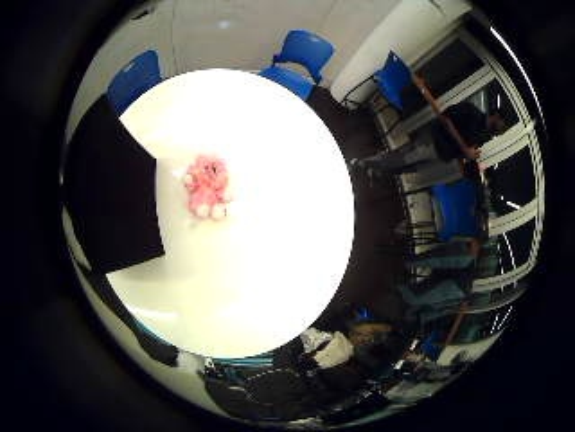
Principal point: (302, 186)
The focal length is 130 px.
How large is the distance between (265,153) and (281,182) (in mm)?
104

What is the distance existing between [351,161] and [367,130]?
2.901ft

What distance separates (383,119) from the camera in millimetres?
2147

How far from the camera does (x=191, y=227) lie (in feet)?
0.86

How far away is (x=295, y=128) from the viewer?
0.47 metres

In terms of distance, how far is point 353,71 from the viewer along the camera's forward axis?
130.8cm

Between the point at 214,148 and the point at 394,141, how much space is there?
2621 millimetres

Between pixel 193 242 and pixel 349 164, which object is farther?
pixel 349 164

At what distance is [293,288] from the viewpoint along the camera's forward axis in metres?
0.31

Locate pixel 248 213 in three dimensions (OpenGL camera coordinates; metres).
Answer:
(-0.143, -0.080, -0.333)

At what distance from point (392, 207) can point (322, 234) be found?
175.0cm

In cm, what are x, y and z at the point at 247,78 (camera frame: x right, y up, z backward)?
(-24.2, 45.3, -45.6)

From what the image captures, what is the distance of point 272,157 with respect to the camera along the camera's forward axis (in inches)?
16.00

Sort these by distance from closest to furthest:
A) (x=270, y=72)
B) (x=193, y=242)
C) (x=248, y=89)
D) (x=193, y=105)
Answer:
(x=193, y=242) < (x=193, y=105) < (x=248, y=89) < (x=270, y=72)

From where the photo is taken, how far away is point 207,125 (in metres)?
0.35

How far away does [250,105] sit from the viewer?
429 millimetres

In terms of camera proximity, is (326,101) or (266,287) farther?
(326,101)

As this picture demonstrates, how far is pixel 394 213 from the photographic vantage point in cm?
162.4

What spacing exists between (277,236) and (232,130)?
0.35m

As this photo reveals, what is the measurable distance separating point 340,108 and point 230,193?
2.12 m

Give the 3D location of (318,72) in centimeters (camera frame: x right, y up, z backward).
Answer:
(14.3, 97.0, -96.1)

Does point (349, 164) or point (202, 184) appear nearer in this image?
point (202, 184)

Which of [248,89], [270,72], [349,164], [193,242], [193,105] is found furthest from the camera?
[349,164]
